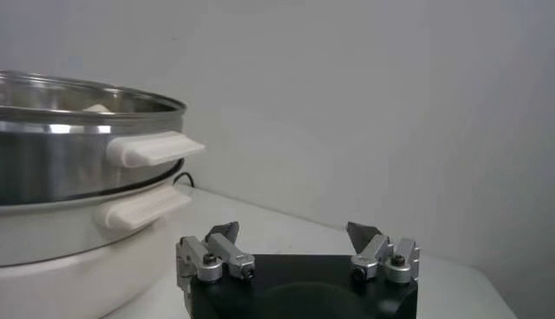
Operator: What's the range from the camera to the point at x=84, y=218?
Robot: 24.5 centimeters
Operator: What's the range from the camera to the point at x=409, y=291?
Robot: 13.9 centimeters
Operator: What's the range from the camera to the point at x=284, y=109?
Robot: 57.6 centimeters
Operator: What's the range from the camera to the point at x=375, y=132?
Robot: 53.1 centimeters
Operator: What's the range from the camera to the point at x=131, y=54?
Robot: 66.0 centimeters
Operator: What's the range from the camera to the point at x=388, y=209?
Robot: 55.2 centimeters
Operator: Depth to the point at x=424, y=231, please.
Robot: 54.1 centimeters
